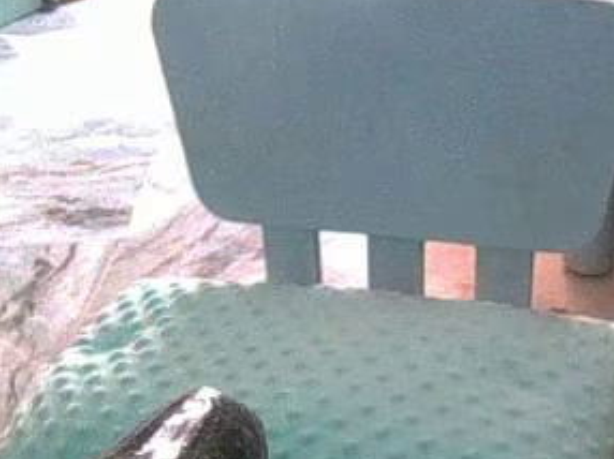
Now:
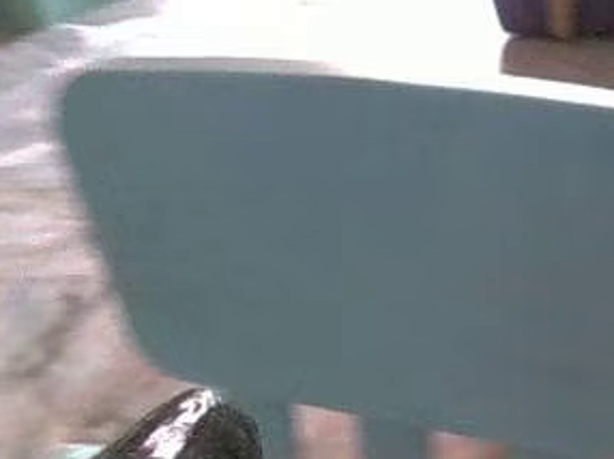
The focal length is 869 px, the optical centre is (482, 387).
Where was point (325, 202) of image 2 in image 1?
[356, 68]
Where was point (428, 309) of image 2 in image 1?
[426, 144]
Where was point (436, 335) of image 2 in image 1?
[432, 164]
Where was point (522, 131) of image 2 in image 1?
[493, 10]
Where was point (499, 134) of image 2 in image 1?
[477, 12]
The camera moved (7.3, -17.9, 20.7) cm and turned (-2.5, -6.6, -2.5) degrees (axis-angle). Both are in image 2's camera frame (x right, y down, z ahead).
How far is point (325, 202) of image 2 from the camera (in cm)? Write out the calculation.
Match in image 1: (356, 68)
Lens distortion: small
Without the rotation = (356, 68) rotated by (2.5, 6.6, 2.5) degrees = (471, 24)
Disparity in y = 24 - 202 = -178 px
Pixels from centre = 24 - 387 = -363 px
Depth = (focal length · move down - pixels from centre · move ahead) / disparity = (869 · (-17.9) - (-363) · 20.7) / (-178) = (-15555.1 - (-7514.1)) / (-178) = -8041 / (-178) = 45.2 cm
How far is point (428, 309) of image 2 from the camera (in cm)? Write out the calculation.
Match in image 1: (426, 144)
Lens distortion: small
Without the rotation = (426, 144) rotated by (2.5, 6.6, 2.5) degrees = (538, 103)
Disparity in y = 103 - 309 = -206 px
Pixels from centre = 103 - 387 = -284 px
Depth = (focal length · move down - pixels from centre · move ahead) / disparity = (869 · (-17.9) - (-284) · 20.7) / (-206) = (-15555.1 - (-5878.8)) / (-206) = -9676.3 / (-206) = 47.0 cm
